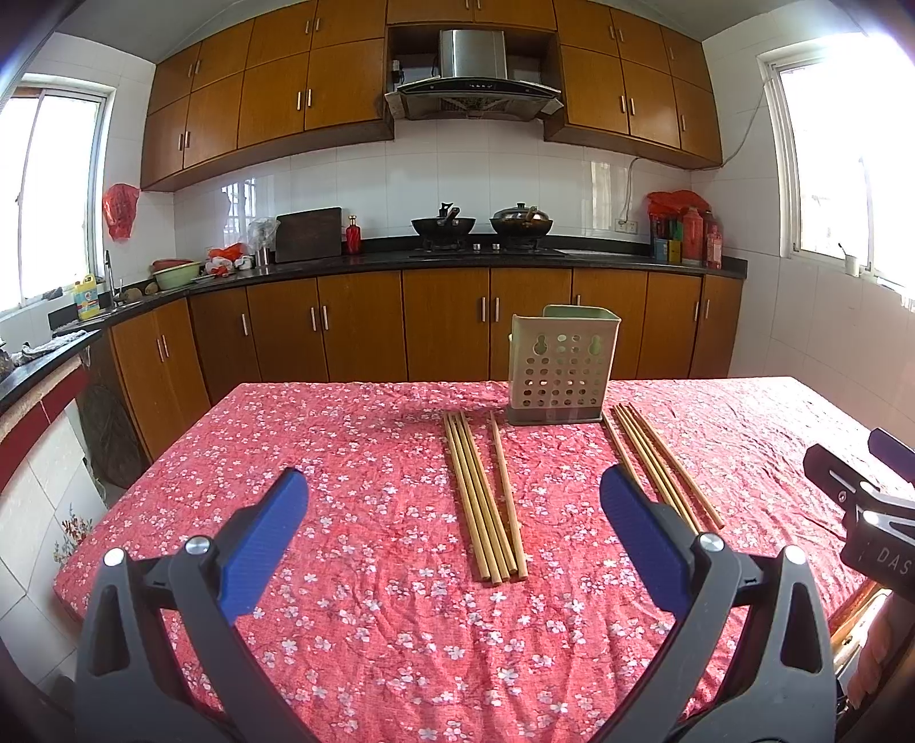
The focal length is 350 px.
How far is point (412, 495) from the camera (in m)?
0.334
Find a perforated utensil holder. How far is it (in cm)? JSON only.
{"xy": [557, 366], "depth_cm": 42.4}
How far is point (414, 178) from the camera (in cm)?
182.9
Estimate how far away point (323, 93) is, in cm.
127.3
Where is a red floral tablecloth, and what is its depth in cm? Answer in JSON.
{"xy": [372, 628], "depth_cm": 19.3}
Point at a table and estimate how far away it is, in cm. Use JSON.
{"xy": [171, 486], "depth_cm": 30.2}
